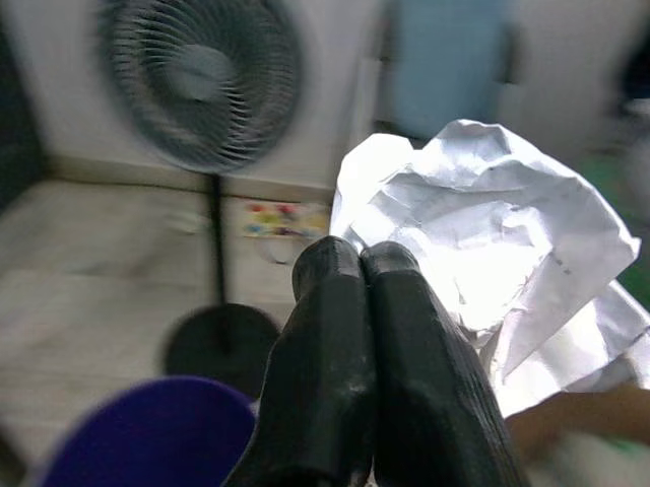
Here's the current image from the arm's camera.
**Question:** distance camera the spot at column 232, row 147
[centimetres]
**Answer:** I'd say 51 cm.

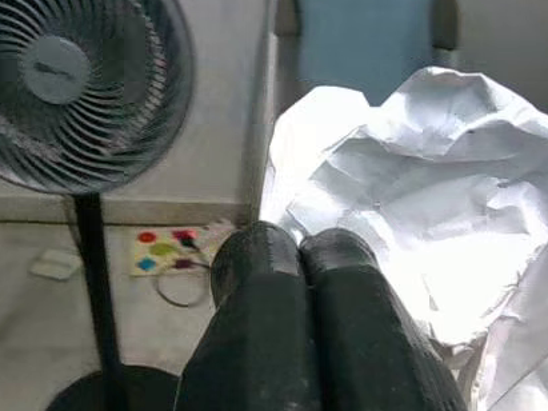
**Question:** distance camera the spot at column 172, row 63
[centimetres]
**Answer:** I'd say 50 cm.

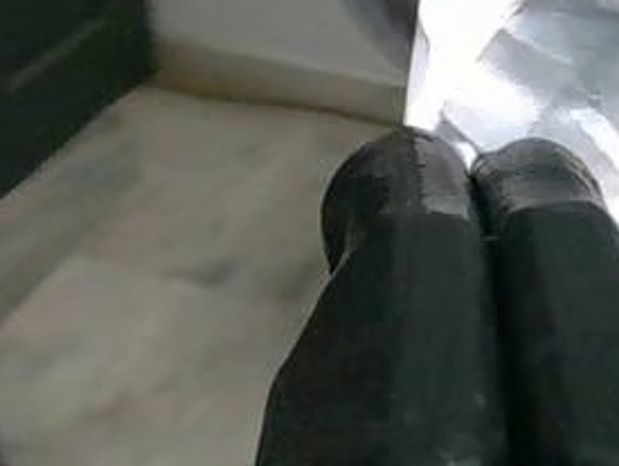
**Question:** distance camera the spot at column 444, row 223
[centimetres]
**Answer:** I'd say 7 cm.

